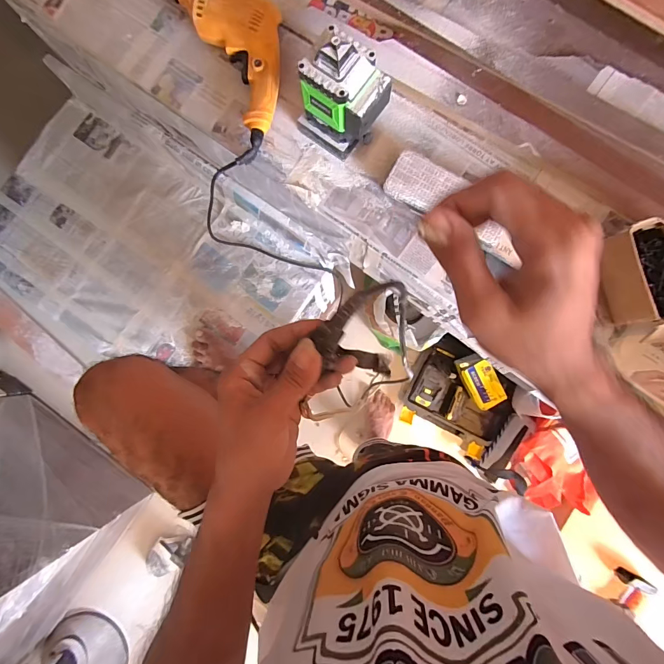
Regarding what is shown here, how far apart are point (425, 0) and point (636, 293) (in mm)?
564

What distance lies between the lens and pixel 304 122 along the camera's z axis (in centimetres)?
57.0

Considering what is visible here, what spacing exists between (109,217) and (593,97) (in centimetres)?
99.1

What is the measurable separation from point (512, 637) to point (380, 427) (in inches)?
42.70

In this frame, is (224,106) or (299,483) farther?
(224,106)

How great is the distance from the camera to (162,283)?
2.866 ft

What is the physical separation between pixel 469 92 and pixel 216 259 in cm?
60.9

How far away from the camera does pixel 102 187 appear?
889 millimetres

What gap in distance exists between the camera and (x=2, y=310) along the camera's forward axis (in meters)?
1.329

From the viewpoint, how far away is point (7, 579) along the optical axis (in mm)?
771

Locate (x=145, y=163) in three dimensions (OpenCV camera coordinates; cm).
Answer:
(-45.5, -41.2, 89.8)

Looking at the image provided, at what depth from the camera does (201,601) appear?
0.921ft

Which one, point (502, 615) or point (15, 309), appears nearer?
point (502, 615)

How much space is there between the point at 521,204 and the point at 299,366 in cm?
17.2

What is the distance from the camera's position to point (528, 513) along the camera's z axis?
1.293 feet

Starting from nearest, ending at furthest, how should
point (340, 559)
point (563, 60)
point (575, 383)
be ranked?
point (575, 383)
point (340, 559)
point (563, 60)

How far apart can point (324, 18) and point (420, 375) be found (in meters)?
0.992

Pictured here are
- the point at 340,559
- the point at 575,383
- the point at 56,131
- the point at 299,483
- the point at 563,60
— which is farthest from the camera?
the point at 56,131

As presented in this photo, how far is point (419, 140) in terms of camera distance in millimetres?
588

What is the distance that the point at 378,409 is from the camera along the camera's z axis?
129.2cm

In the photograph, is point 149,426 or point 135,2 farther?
point 135,2

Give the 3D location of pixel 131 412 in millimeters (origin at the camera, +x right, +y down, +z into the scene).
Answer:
(-205, 82, 376)

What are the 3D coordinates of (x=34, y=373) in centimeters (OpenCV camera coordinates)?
(-113.4, 15.9, 139.7)
